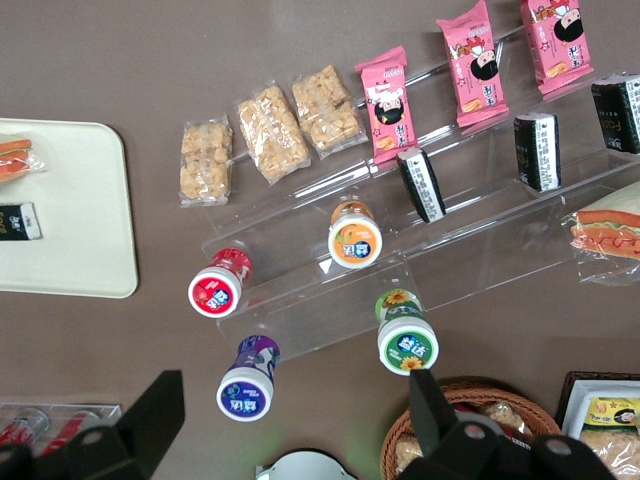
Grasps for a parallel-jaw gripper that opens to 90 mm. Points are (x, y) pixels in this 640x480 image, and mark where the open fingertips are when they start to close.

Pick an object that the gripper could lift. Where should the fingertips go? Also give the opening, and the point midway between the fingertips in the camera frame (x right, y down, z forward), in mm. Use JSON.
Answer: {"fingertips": [[176, 163], [239, 163]], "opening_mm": 86, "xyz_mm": [-157, -104, 519]}

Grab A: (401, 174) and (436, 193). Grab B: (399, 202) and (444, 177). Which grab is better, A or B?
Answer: B

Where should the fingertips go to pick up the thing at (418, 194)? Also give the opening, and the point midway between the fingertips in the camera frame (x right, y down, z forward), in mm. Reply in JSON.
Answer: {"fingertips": [[397, 192], [440, 173]], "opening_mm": 51, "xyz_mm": [104, -64, 425]}

